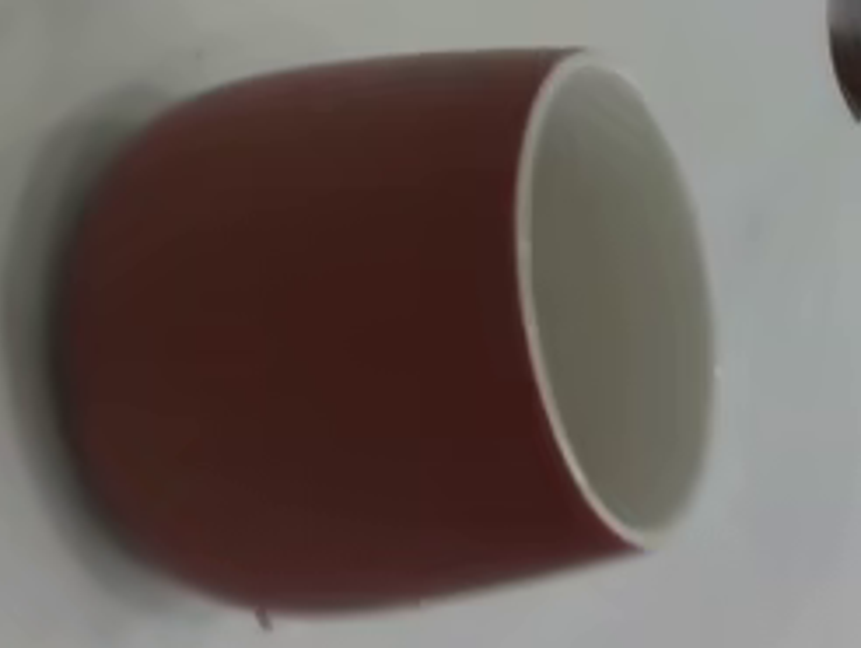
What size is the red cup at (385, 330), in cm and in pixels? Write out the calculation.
Actual size ≈ 11.1 cm
Edges: (57, 372), (706, 290)
Size in pixels = sqrt((706 - 57)^2 + (372 - 290)^2) = 654 px
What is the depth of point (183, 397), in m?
0.33
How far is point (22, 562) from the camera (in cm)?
33.6
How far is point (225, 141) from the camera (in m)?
0.34
